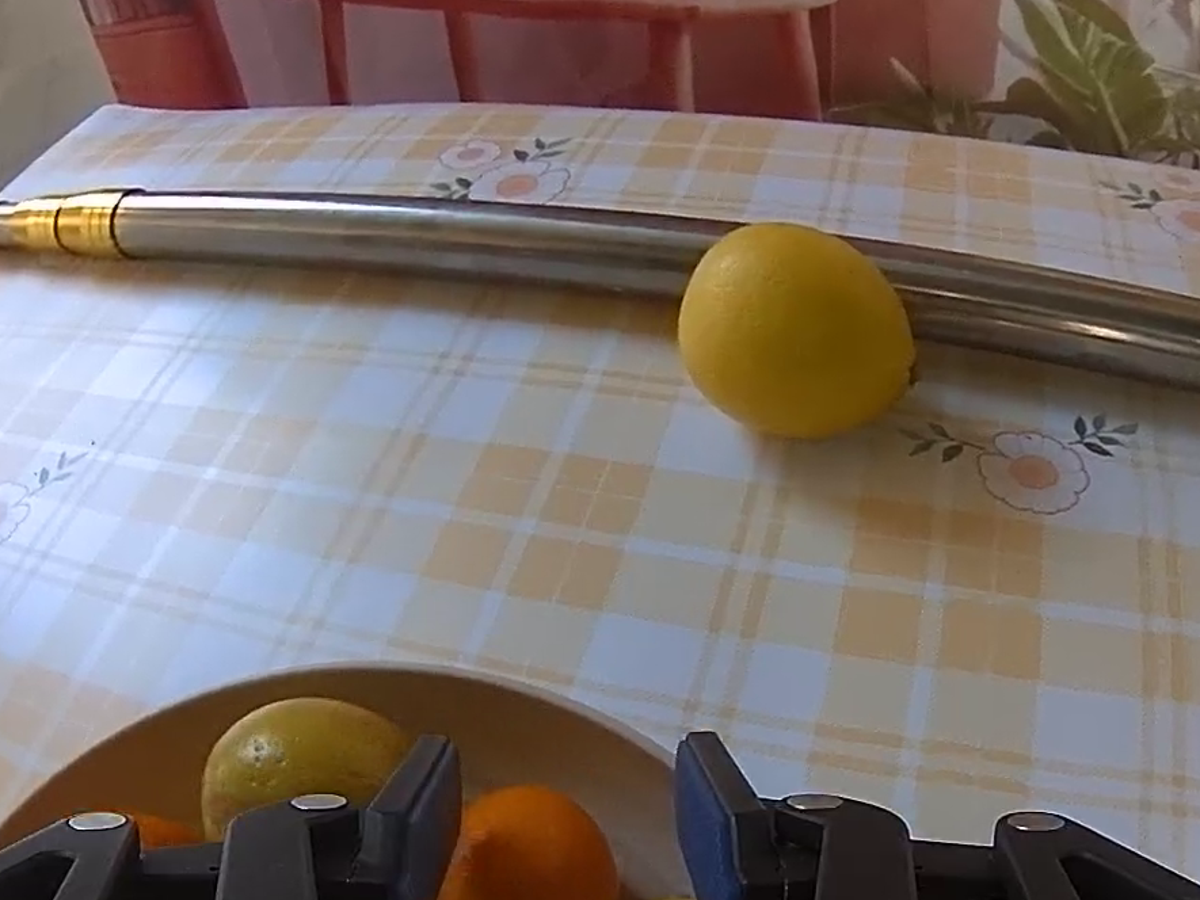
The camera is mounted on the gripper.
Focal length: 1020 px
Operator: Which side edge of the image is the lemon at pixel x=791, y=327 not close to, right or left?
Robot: Left
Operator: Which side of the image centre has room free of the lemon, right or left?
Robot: Left
